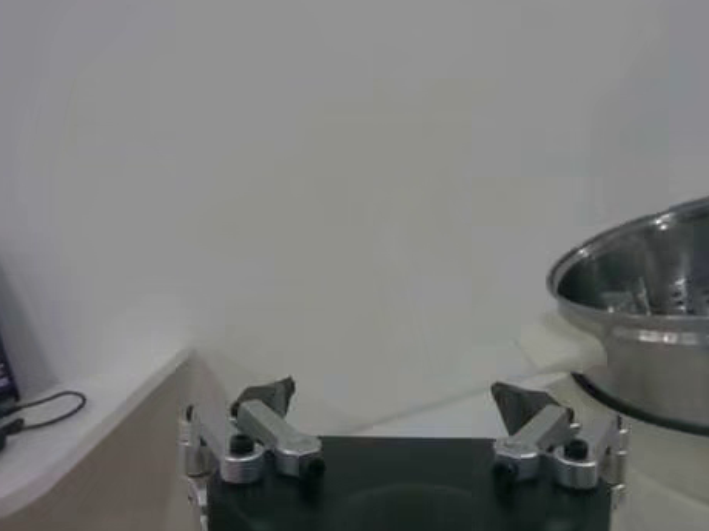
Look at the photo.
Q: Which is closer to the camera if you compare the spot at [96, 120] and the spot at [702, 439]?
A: the spot at [702, 439]
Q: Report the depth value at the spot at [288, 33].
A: 66.8 centimeters
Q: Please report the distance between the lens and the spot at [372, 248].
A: 70.8 centimeters
